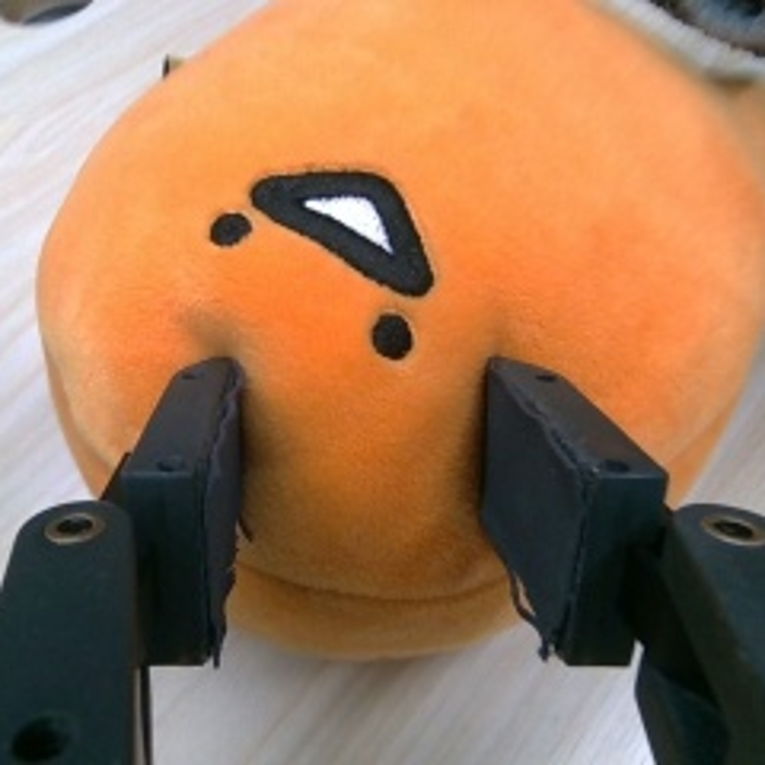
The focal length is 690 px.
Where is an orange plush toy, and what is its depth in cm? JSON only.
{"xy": [425, 186], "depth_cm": 8.9}
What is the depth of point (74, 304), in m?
0.094
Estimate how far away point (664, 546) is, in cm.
6.7
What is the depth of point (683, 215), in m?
0.097
